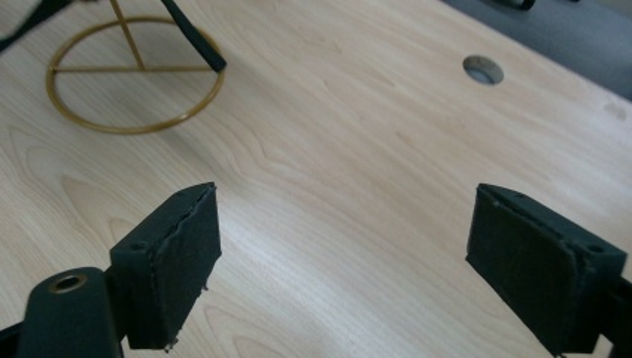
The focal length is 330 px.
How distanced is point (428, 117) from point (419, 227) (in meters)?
0.125

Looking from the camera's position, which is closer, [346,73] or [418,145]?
[418,145]

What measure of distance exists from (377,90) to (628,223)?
0.861 ft

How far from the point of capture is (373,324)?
22.7 centimetres

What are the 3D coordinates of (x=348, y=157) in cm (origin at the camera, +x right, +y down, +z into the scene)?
(3.0, -1.9, 29.5)

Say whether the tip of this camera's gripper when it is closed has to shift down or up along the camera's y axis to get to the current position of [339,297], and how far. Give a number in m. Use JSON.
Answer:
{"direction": "down", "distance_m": 0.079}

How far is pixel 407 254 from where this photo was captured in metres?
0.256

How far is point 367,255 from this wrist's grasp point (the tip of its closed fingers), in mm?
152

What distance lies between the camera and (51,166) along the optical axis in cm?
25.4

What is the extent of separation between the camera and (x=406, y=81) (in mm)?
354

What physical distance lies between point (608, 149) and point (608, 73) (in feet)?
4.972

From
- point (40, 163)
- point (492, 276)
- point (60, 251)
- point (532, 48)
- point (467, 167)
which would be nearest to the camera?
point (492, 276)

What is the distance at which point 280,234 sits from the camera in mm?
251

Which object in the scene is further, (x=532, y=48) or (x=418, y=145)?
(x=532, y=48)

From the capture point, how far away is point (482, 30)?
41.9 centimetres

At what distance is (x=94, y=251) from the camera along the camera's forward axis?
0.744 ft

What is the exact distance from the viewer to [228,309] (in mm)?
220

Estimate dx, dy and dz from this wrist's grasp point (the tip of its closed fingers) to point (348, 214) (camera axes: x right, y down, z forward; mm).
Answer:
(18, 23, 154)

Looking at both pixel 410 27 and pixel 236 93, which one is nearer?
pixel 236 93

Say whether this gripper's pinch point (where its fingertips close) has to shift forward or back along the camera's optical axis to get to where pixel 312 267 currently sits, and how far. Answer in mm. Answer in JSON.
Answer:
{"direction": "forward", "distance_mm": 129}

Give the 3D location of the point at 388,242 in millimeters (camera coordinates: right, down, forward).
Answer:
(58, 51, 259)

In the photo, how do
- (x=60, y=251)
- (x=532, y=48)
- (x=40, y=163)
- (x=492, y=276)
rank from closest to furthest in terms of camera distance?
(x=492, y=276)
(x=60, y=251)
(x=40, y=163)
(x=532, y=48)

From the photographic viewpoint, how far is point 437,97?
348mm

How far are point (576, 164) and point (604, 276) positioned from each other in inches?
13.30

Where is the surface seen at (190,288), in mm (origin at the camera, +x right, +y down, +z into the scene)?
(-30, 27, 78)

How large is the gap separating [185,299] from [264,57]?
1.027 feet

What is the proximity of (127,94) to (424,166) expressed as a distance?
283mm
